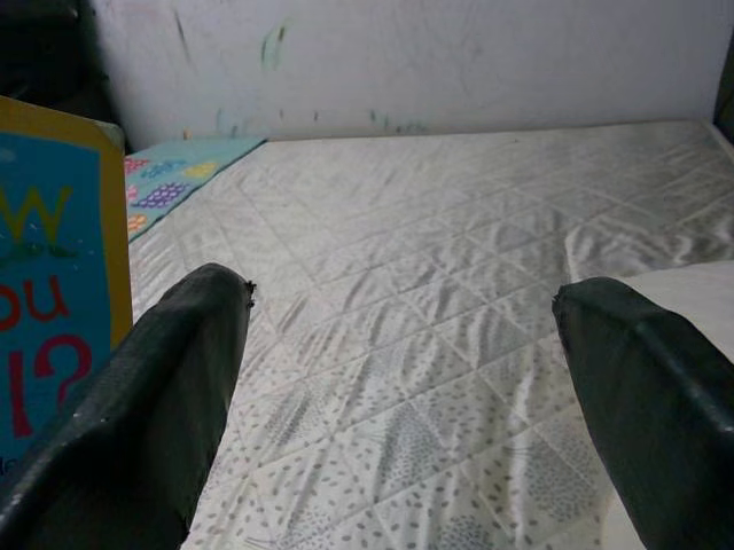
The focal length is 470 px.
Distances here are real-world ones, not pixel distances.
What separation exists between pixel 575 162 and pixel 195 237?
34.49 inches

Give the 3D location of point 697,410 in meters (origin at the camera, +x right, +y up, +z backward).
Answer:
(0.043, -0.018, -0.061)

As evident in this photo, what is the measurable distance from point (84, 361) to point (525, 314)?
1.916 feet

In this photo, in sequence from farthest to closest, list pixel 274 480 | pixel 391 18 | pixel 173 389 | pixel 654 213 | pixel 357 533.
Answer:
pixel 391 18 > pixel 654 213 > pixel 274 480 > pixel 357 533 > pixel 173 389

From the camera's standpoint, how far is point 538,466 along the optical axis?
0.49 metres

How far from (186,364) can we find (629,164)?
1.13 metres

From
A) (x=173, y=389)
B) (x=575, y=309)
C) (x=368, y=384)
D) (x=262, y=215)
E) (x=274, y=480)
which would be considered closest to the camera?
(x=173, y=389)

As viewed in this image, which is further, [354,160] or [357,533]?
[354,160]

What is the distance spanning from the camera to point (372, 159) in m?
1.28

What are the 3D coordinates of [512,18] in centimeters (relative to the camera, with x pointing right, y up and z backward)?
(36.4, 63.2, -116.6)

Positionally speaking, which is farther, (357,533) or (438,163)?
(438,163)

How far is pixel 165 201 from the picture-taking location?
1282 mm

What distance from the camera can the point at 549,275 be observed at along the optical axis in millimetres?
749

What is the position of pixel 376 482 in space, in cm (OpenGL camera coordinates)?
(1.1, -22.6, -50.0)

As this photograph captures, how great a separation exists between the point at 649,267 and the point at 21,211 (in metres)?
0.79

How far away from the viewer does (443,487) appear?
19.08 inches

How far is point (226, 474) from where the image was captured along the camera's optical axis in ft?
1.76

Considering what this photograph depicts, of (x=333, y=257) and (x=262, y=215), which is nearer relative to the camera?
(x=333, y=257)

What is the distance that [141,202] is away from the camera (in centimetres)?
130.2

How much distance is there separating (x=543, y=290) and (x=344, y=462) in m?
0.40

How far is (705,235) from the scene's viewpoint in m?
0.76

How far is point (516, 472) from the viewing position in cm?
49.0

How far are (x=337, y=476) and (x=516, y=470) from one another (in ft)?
0.63
